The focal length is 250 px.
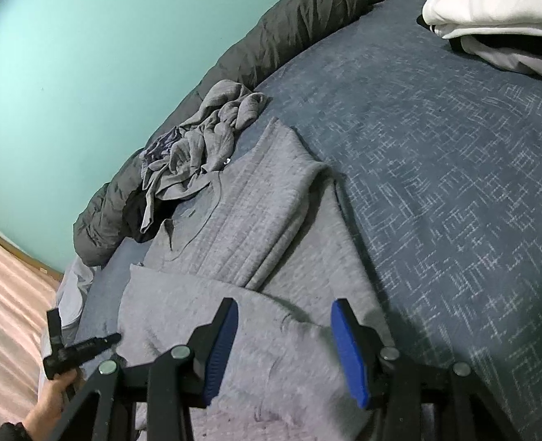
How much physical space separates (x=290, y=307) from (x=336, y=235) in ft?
0.216

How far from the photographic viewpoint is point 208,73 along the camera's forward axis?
0.759m

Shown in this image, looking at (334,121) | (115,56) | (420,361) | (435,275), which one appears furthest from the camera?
(115,56)

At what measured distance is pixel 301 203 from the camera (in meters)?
0.215

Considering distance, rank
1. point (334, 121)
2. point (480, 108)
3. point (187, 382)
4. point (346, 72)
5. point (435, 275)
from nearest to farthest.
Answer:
point (187, 382)
point (435, 275)
point (480, 108)
point (334, 121)
point (346, 72)

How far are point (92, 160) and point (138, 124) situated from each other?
0.358 m

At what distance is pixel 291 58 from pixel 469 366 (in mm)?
799

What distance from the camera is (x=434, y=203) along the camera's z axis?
150mm

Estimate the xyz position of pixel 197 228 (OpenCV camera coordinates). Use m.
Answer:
(-0.119, 0.012, 0.397)

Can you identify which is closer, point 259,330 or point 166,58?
point 259,330

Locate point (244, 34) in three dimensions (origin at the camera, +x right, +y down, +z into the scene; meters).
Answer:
(-0.121, -0.783, 0.846)

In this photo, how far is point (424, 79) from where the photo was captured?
22.1 cm

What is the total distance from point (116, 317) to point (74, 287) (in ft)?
3.128

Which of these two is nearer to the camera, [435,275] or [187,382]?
[187,382]

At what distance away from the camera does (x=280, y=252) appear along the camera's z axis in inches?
8.54

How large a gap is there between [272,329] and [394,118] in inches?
9.18

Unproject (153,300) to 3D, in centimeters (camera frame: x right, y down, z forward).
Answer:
(-19.2, 12.5, 36.1)

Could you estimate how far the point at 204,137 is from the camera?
0.555m

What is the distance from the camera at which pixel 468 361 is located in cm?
7.9

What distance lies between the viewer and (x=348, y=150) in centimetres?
25.1

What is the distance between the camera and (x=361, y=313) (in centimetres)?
13.1

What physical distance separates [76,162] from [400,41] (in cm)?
149.6

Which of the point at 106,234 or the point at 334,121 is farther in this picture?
the point at 106,234
